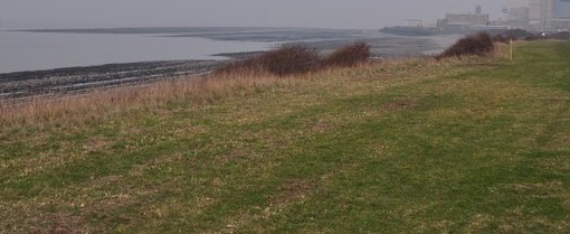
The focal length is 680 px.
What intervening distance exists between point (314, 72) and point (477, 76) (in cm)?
713

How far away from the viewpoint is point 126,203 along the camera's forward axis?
778 centimetres

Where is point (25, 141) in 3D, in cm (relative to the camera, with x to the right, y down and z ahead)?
(-443, 42, 1156)

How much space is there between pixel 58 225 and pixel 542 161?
6.80 m

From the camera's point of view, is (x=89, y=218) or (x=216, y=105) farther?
(x=216, y=105)

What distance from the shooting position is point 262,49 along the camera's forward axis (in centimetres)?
7852

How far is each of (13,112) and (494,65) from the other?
23977mm

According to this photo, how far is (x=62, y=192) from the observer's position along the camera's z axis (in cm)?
823

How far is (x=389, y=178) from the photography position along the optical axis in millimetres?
8897

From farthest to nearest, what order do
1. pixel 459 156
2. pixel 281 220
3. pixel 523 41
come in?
pixel 523 41, pixel 459 156, pixel 281 220

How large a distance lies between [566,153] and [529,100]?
7631 mm

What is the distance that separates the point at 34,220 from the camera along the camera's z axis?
7096 millimetres

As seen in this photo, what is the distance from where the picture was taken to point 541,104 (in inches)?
662

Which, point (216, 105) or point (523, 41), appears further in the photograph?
point (523, 41)

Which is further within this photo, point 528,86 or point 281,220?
point 528,86

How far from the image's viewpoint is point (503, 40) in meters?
71.9

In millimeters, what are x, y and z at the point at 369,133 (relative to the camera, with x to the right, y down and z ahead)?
(1529, 304, 12329)

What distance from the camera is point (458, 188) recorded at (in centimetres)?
835

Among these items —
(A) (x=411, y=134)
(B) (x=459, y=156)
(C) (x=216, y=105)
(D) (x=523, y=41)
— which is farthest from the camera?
(D) (x=523, y=41)

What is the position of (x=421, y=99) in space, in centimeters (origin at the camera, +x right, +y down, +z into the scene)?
(357, -47, 1774)

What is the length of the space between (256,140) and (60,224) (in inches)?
200

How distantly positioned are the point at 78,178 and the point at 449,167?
16.6 ft

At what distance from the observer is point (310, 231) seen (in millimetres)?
6790
